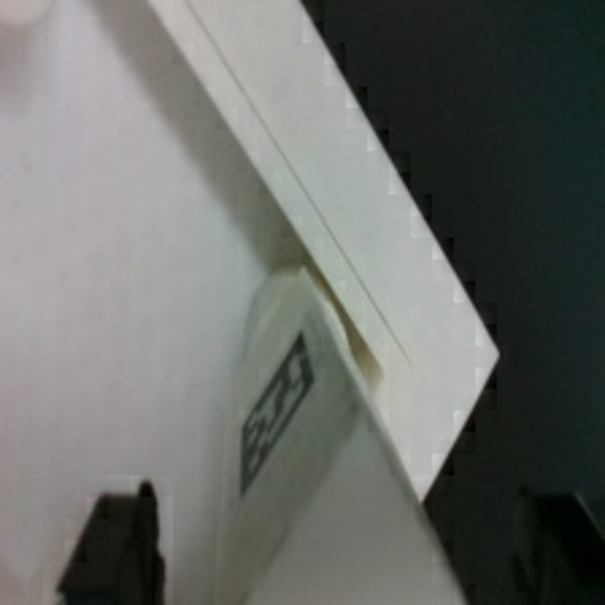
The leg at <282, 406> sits 0.09 metres from the camera.
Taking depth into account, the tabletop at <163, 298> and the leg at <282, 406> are 0.07 metres apart.
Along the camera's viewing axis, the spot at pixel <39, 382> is 0.15 metres out.
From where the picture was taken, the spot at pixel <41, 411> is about 0.15 metres away.
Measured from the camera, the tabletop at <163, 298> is 0.15 metres away.
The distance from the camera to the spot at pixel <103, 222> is 0.14 metres.
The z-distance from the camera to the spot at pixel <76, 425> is 0.15 metres.
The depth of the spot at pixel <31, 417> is 0.15 metres.
